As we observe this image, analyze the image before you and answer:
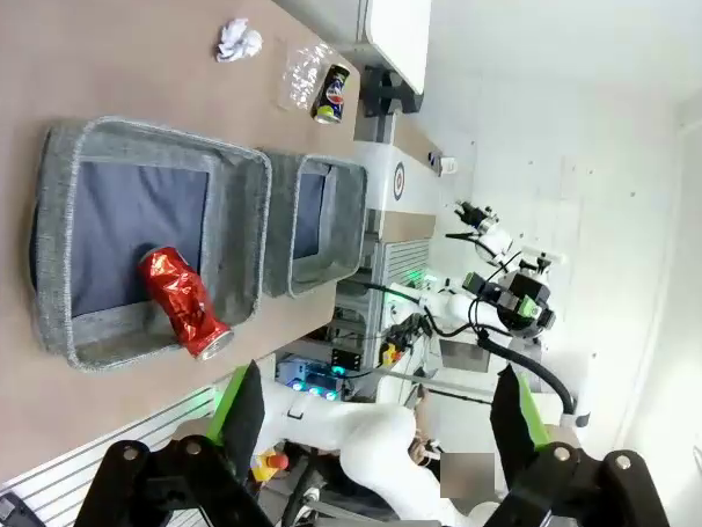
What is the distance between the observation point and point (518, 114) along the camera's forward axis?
11.004 feet

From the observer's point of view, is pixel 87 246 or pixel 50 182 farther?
pixel 87 246

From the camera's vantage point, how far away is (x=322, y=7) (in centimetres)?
212.1

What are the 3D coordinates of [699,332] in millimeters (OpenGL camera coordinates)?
(2414, -471, -2168)

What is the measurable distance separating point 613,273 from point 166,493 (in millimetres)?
3824

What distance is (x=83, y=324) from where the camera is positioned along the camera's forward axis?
370mm

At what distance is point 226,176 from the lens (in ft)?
1.770

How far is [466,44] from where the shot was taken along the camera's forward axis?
3.067 meters

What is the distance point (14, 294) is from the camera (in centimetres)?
29.7

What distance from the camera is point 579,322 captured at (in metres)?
3.303

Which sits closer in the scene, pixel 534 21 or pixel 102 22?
pixel 102 22

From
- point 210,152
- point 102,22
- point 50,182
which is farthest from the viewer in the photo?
point 210,152

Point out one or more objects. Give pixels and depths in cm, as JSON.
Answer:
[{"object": "dented red can", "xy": [183, 302], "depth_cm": 41.6}]

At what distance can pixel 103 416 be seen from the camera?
41.0cm

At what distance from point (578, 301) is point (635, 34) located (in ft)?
7.426

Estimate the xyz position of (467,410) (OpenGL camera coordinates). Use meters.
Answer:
(1.068, -1.350, -3.601)

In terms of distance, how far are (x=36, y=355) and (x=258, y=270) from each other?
29.7 cm

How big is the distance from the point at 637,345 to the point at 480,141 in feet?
7.606
